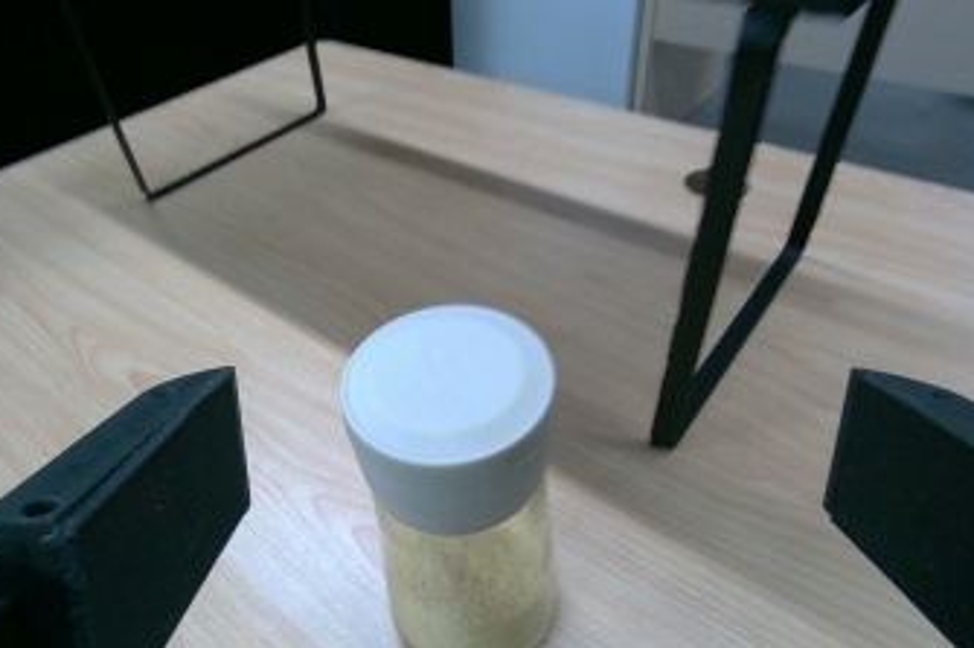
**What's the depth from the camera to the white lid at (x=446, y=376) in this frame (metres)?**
Roughly 0.200 metres.

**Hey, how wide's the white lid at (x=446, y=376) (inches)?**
Roughly 2.4 inches.

